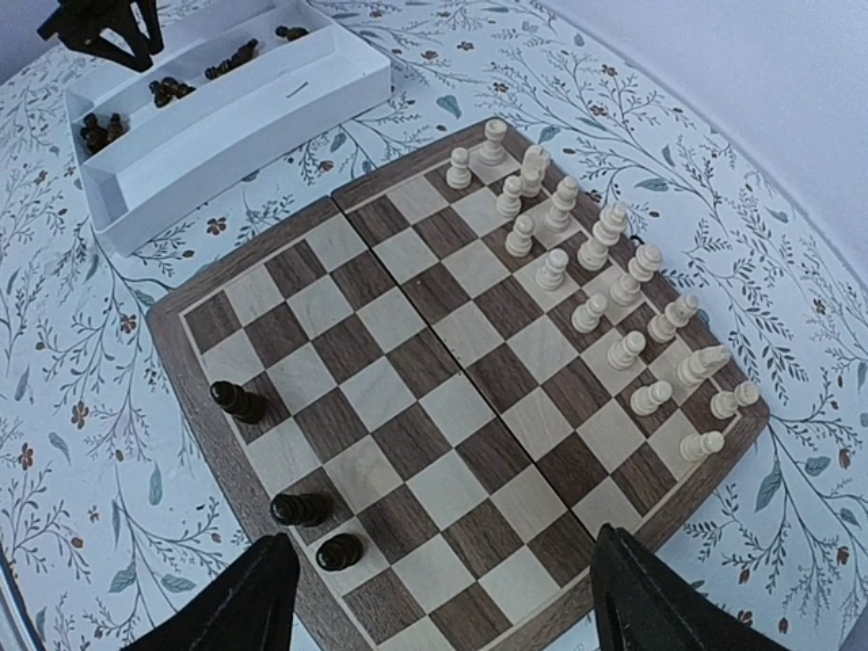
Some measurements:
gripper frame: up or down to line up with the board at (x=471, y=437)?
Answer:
For pointing at the board at (x=471, y=437), the required vertical shift in the tool frame is down.
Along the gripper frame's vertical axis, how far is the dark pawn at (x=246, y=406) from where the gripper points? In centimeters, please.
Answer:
The up/down move of the end effector in its own frame that lines it up with the dark pawn at (x=246, y=406) is 4.1 cm down.
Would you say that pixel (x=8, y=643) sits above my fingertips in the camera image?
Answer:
No.
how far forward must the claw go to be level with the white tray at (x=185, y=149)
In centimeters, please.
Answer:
I'd say 30.8 cm.
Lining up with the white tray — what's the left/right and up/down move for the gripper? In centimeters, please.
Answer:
Shift 21.6 cm to the left and 7.7 cm up.
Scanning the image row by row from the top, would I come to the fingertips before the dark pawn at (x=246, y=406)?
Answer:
No.
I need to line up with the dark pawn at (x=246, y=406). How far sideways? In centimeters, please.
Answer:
9.5 cm to the left, approximately.
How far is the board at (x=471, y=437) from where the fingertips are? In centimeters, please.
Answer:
roughly 13.6 cm
